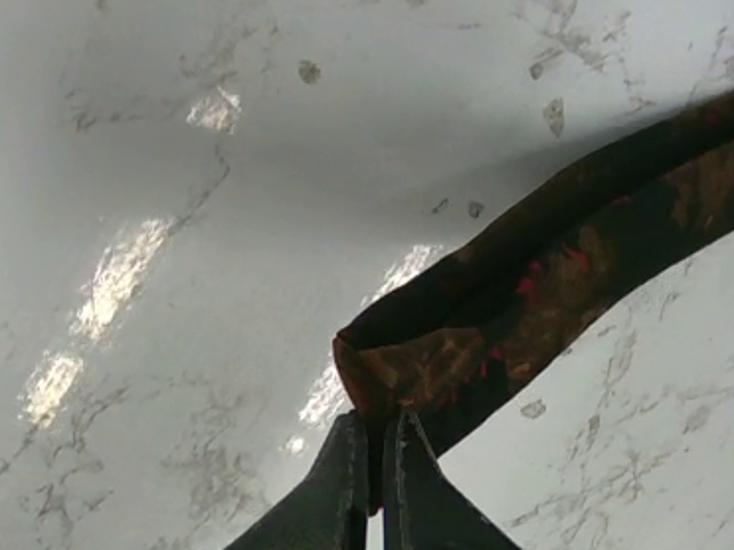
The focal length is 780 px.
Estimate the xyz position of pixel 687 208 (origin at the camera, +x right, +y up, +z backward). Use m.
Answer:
(0.102, 0.021, -0.246)

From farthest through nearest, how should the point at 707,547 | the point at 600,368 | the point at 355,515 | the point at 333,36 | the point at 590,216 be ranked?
the point at 707,547 → the point at 600,368 → the point at 590,216 → the point at 333,36 → the point at 355,515

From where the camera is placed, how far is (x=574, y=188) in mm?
222

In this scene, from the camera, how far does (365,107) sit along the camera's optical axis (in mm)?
194

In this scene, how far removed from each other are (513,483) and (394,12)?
17.6cm

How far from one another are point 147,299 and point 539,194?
111 mm

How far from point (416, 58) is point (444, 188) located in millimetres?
37

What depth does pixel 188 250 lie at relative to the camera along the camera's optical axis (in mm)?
190

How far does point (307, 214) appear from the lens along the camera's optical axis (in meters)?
0.199

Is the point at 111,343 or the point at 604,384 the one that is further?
the point at 604,384

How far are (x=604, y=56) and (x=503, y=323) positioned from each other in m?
0.086

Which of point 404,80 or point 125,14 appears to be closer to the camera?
point 125,14

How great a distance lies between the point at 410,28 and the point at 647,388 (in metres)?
0.174

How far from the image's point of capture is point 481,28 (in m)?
0.198

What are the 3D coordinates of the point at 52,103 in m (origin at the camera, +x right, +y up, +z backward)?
(-0.065, 0.035, -0.164)

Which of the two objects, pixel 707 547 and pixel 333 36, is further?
pixel 707 547

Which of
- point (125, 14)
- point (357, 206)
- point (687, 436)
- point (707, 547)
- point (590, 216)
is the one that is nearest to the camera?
point (125, 14)

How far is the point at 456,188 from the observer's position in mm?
215

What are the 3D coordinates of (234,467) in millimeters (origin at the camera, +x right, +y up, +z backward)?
(-39, -57, -225)

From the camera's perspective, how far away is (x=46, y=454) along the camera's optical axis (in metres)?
0.197

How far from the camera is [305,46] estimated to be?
0.181 meters

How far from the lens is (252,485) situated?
0.230 metres

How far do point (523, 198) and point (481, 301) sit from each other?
0.158ft
